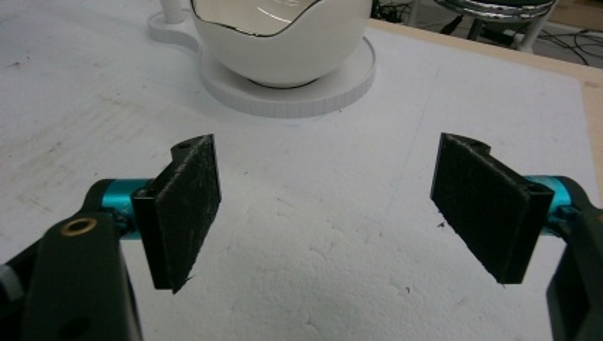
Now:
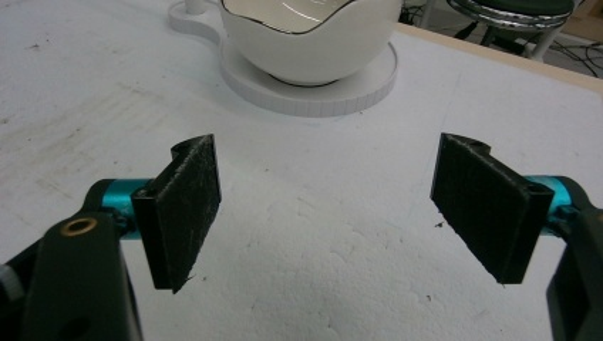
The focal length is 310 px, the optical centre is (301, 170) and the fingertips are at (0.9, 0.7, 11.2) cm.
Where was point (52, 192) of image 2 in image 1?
[32, 207]
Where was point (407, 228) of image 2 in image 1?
[386, 221]
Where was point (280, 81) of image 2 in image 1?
[258, 84]
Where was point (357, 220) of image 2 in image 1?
[336, 217]
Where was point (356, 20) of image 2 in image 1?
[325, 19]
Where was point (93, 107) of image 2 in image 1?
[73, 120]
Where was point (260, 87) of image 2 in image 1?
[239, 91]
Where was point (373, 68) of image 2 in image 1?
[350, 66]
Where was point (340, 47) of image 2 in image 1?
[311, 47]
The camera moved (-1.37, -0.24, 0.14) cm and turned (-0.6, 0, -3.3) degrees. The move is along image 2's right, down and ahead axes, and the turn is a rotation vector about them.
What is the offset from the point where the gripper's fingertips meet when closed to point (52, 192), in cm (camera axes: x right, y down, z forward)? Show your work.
Same point in image 1: (32, 207)
Lens distortion: small
Without the rotation = (32, 207) rotated by (0.6, 0, 3.3) degrees = (31, 188)
Disparity in x = 31 - 52 = -21 px
Pixels from centre = 31 - 301 = -270 px
Depth = (focal length × move right - pixels from centre × move ahead) / disparity = (310 × (-1.37) - (-270) × 0.14) / (-21) = (-424.7 - (-37.8)) / (-21) = -386.9 / (-21) = 18.4 cm
Right of the camera ≈ -14.9 cm
Down from the camera ≈ 1.4 cm
From the fingertips = (right, down, depth) - fingertips = (-14.9, 1.4, 18.4) - (0.9, 0.7, 11.2) = (-15.8, 0.7, 7.2) cm
Would the fingertips close on that exact spot? no
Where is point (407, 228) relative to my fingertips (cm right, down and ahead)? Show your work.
Same point in image 1: (386, 221)
Lens distortion: small
Without the rotation = (386, 221) rotated by (0.6, 0, 3.3) degrees = (383, 222)
Disparity in x = 383 - 407 = -24 px
Pixels from centre = 383 - 301 = 82 px
Depth = (focal length × move right - pixels from centre × move ahead) / disparity = (310 × (-1.37) - 82 × 0.14) / (-24) = (-424.7 - 11.48) / (-24) = -436.18 / (-24) = 18.2 cm
Right of the camera = (x - centre x) × depth / focal length = (407 - 301) × 18.2 / 310 = 6.2 cm
Down from the camera = (y - centre y) × depth / focal length = (228 - 170) × 18.2 / 310 = 3.4 cm
From the fingertips = (right, down, depth) - fingertips = (6.2, 3.4, 18.2) - (0.9, 0.7, 11.2) = (5.3, 2.7, 7.0) cm
Would the fingertips close on that exact spot? no
